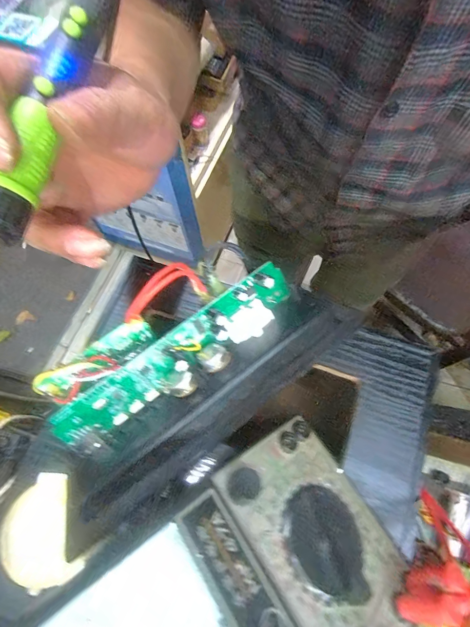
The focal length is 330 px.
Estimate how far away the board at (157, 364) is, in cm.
18.6
